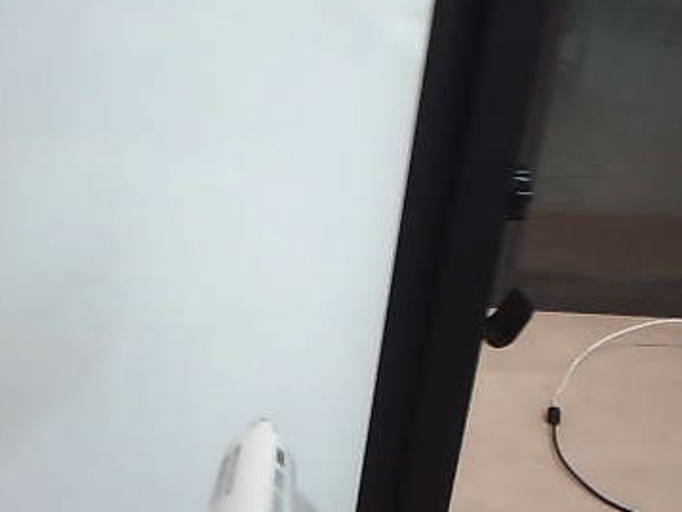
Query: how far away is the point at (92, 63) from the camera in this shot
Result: 28.4 centimeters
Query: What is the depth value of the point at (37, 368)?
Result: 32.9 centimeters
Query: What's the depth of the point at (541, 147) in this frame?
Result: 202.3 centimeters
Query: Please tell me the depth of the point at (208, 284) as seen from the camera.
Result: 32.4 centimeters
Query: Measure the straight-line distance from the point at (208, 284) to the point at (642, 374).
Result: 185.1 centimeters
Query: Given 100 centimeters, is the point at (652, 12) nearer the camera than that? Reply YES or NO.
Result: NO
